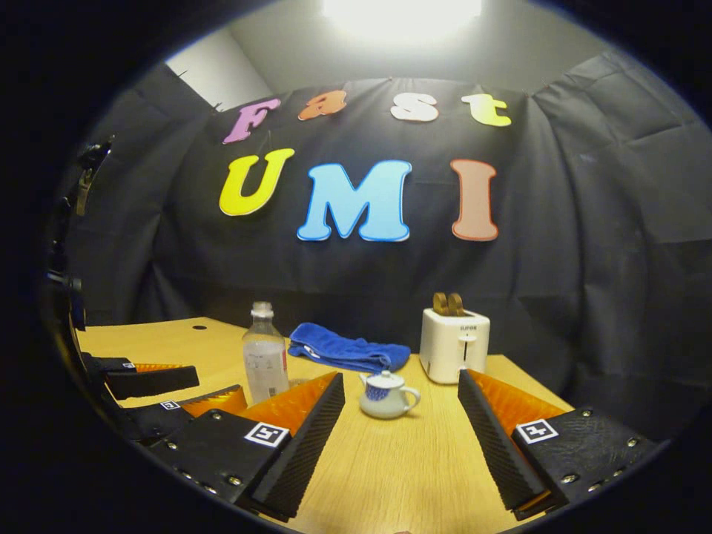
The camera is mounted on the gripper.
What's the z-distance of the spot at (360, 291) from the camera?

70.7 centimetres

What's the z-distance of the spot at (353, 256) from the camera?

70.9 centimetres

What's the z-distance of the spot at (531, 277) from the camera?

57.1 centimetres

